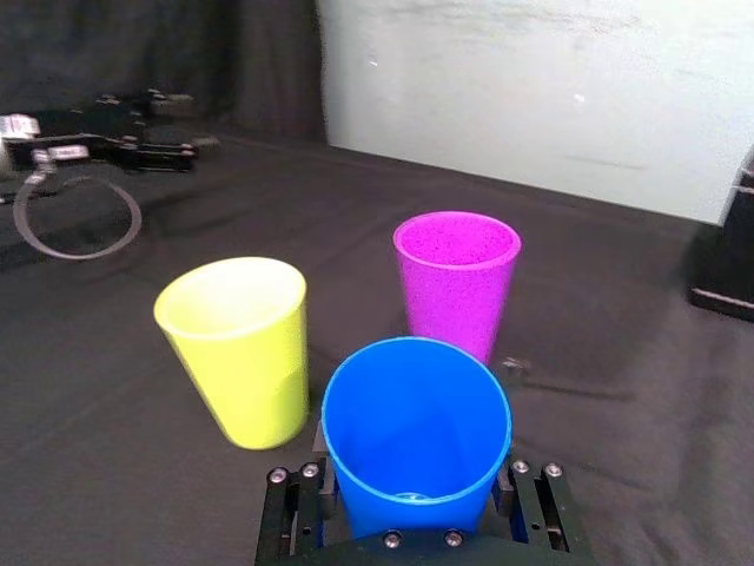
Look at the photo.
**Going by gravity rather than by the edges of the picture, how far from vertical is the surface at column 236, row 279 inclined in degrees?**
About 23 deg

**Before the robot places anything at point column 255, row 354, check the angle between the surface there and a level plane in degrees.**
About 83 deg

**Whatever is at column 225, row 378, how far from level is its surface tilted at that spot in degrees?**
About 81 deg

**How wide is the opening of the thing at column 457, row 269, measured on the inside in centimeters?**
About 6.3 cm

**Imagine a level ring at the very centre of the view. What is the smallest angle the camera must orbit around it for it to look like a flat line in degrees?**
About 33 deg

